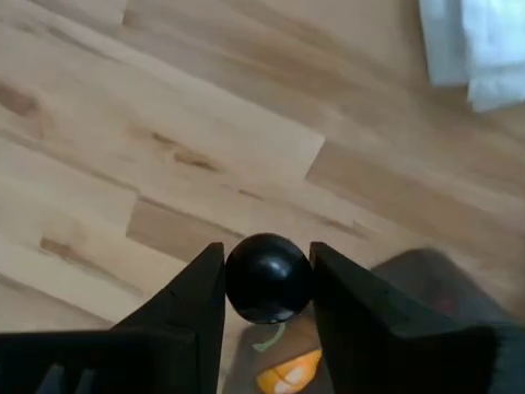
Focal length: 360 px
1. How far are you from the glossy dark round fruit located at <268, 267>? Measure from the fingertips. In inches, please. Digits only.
0.6
